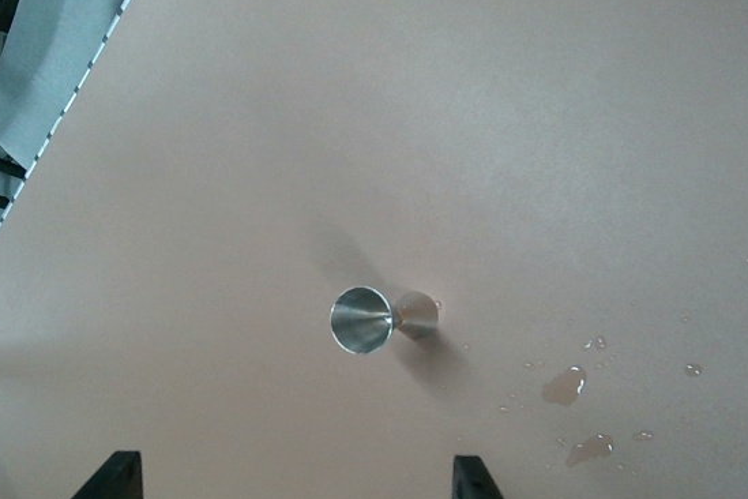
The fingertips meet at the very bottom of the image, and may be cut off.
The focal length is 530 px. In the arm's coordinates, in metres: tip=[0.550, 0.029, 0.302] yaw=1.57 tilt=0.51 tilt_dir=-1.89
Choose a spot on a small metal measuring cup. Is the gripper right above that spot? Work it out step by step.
Small metal measuring cup: pixel (364, 322)
Spot straight below the gripper: (494, 375)
Gap right in the picture ≈ -0.071 m
Gap up in the picture ≈ 0.048 m
Picture right, in the arm's axes = (cos(yaw), sin(yaw)) = (cos(1.57), sin(1.57)) = (0.001, 1.000)
Picture up, in the arm's axes = (-sin(yaw), cos(yaw)) = (-1.000, 0.001)
Move = gap right × picture right + gap up × picture up = -0.071 × (0.001, 1.000) + 0.048 × (-1.000, 0.001) = (-0.048, -0.071) m
New position = tip + move = (0.550, 0.029) + (-0.048, -0.071) = (0.502, -0.042) m
Distance to move = √((-0.048)² + (-0.071)²) = 0.086 m
Lined up (within 0.02 m)? 0.086 ≥ 0.02, so no
